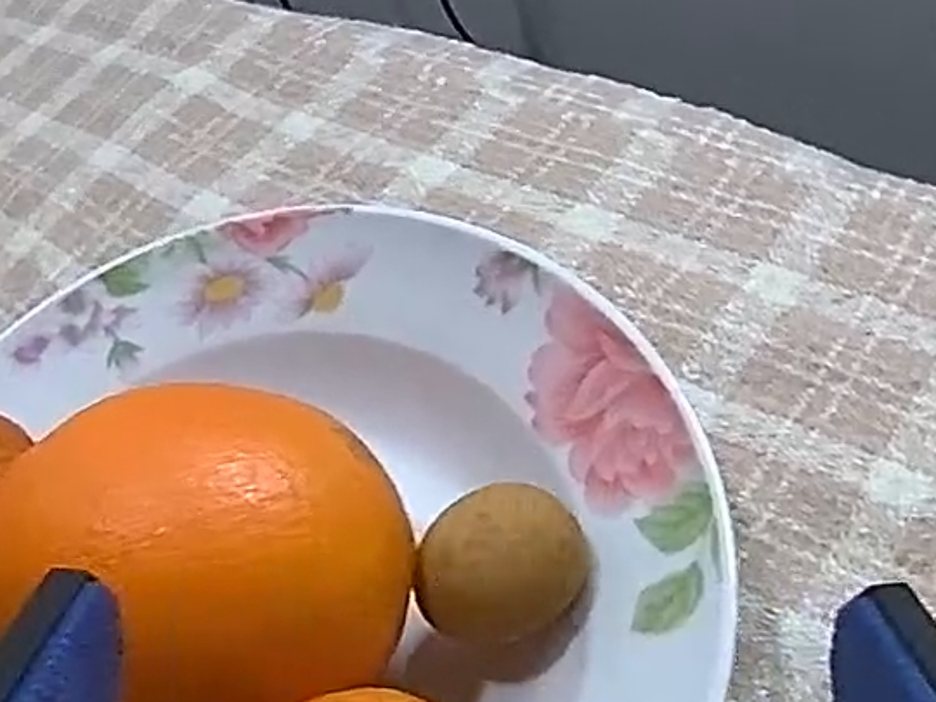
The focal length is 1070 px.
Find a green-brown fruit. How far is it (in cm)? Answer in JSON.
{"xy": [505, 562], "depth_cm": 17.0}
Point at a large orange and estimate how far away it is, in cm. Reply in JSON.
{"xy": [245, 531], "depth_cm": 15.0}
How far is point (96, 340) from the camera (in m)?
0.233
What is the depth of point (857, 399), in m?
0.213
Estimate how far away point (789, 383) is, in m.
0.219
